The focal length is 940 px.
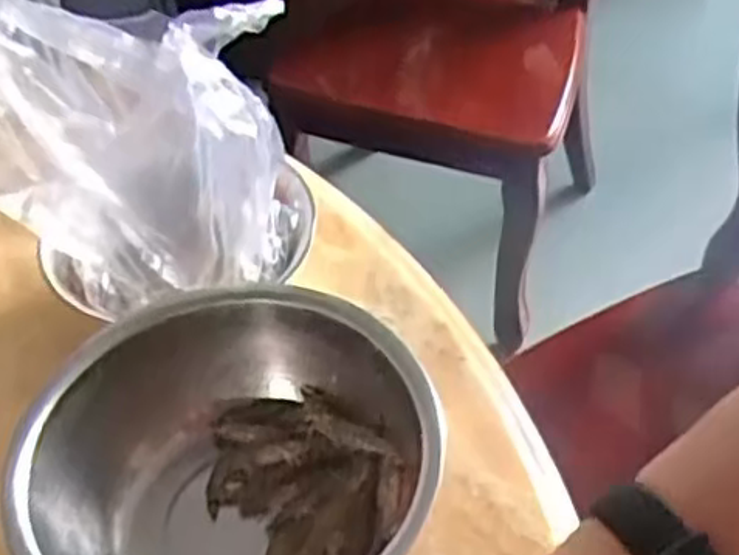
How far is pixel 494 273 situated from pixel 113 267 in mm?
1029

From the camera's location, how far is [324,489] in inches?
20.34

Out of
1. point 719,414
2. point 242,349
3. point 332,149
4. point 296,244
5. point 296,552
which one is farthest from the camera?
point 332,149

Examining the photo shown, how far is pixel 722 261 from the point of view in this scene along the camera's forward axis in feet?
3.540

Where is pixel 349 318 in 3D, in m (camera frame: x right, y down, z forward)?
(-0.011, 0.023, 0.526)

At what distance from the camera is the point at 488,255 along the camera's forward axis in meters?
1.508

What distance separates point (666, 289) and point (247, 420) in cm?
65.5

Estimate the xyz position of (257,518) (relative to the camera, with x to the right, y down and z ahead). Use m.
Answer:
(-0.062, 0.134, 0.521)

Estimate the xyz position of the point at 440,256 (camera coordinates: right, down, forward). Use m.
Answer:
(0.117, -0.033, 1.533)

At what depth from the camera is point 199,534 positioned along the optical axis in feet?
1.723

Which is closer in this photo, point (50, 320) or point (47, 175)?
point (47, 175)

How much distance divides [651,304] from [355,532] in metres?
0.678

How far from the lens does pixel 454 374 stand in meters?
0.586

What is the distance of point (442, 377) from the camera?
1.911ft

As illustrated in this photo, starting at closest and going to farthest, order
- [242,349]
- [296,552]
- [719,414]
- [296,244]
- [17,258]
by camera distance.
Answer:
[719,414] < [296,552] < [242,349] < [296,244] < [17,258]

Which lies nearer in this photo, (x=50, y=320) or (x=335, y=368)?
(x=335, y=368)

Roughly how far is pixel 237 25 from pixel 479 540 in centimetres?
29.7

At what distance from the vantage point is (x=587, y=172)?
1884 mm

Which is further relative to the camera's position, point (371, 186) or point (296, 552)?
point (371, 186)

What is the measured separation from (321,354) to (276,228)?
10.5cm

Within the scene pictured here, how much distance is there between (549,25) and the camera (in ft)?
5.213

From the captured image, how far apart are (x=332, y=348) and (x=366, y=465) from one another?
7.0 cm

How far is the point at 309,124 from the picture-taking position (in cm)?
144.4
